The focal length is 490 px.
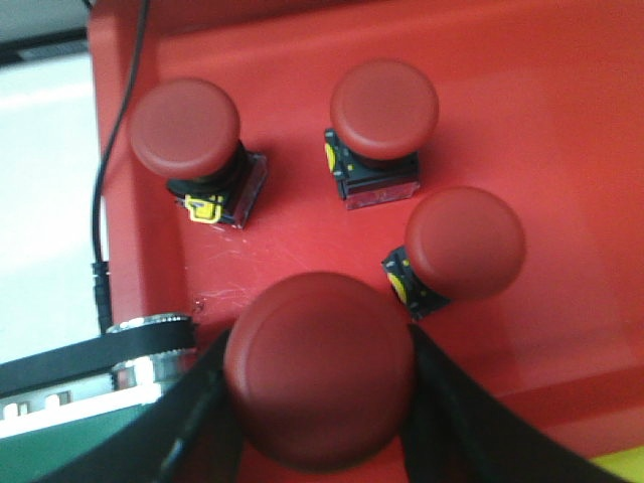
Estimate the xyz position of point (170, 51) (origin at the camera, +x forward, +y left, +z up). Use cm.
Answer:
(26.8, 8.0, 9.6)

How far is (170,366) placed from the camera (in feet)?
0.53

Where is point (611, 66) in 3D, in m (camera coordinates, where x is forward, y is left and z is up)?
(0.264, -0.155, 0.086)

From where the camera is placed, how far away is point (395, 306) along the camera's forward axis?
0.748ft

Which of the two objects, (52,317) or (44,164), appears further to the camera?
(44,164)

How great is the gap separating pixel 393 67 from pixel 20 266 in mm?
197

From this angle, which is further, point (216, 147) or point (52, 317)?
point (52, 317)

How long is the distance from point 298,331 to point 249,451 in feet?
0.42

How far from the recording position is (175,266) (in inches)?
9.02

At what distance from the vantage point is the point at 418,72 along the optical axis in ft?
0.58

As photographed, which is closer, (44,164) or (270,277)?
(270,277)

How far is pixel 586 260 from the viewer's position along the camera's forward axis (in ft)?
0.77

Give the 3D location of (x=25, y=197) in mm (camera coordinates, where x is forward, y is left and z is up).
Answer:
(251, 147, 16)

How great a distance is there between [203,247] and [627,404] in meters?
0.19

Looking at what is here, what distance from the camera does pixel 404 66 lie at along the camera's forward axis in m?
0.18

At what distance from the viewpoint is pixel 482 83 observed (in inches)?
10.31

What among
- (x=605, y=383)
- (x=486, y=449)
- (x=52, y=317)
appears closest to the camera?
(x=486, y=449)

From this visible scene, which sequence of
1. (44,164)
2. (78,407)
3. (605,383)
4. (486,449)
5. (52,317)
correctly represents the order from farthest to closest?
(44,164) → (52,317) → (605,383) → (78,407) → (486,449)

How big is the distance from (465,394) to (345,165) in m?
0.14

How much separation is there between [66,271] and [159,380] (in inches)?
4.39

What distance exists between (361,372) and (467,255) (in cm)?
8.3

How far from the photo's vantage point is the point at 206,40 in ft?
0.89

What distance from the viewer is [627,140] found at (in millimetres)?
253
